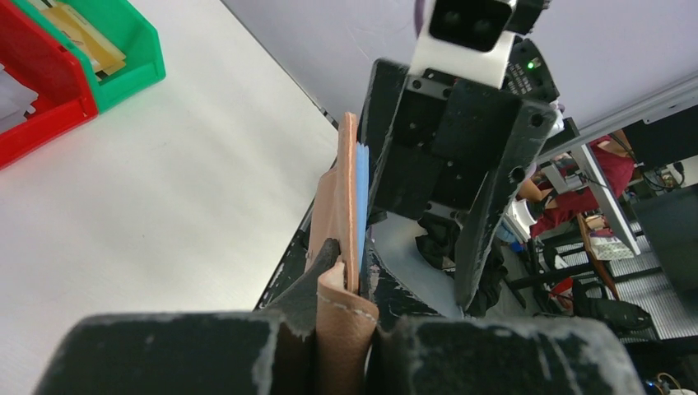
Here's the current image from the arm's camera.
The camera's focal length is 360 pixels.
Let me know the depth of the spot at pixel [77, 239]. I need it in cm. 37.5 cm.
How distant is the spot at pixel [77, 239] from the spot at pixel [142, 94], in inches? 8.9 in.
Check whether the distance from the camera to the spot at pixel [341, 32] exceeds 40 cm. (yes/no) Yes.
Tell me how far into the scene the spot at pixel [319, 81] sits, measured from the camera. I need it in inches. 33.3 in.
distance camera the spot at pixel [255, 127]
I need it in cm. 63.5 cm.
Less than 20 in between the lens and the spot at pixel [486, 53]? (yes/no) Yes.
